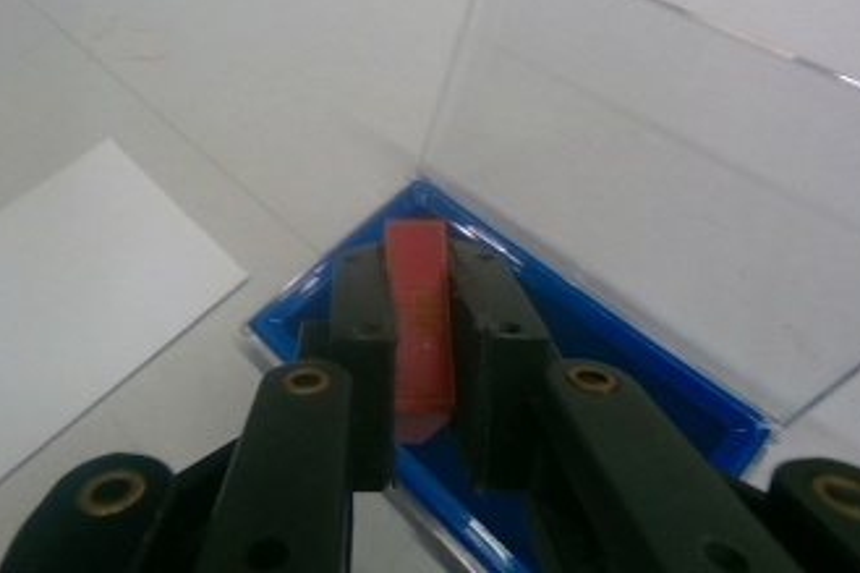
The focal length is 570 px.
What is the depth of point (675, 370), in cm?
16.4
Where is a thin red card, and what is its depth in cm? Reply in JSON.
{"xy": [419, 325], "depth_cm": 9.3}
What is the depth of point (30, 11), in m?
0.32
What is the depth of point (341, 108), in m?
0.26
